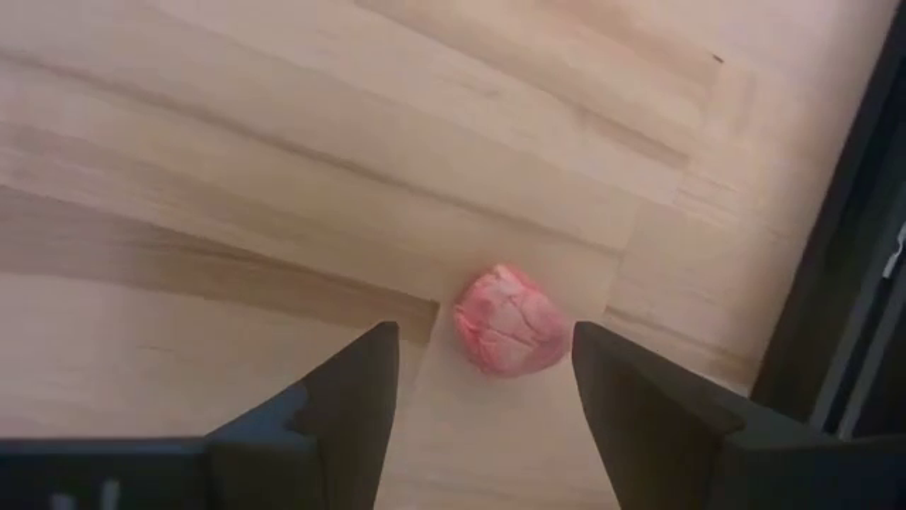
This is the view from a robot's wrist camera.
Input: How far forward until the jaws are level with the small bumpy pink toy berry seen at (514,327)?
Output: That'd be 0.8 cm.
